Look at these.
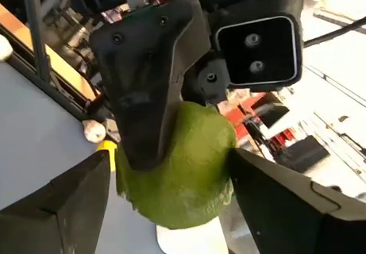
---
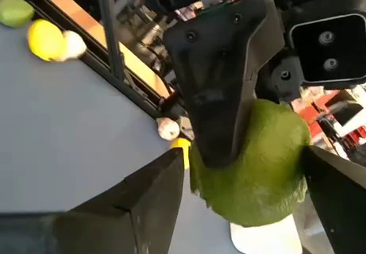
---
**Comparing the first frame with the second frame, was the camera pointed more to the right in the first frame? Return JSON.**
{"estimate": "yes"}

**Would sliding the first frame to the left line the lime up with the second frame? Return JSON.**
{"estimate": "no"}

